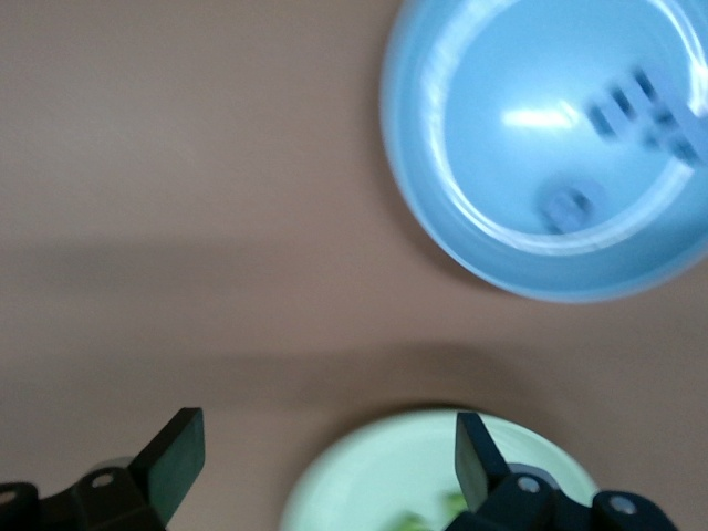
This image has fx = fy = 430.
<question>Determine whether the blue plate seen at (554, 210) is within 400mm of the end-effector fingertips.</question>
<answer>Yes.</answer>
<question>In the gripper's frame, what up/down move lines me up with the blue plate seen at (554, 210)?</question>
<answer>Up 89mm.</answer>
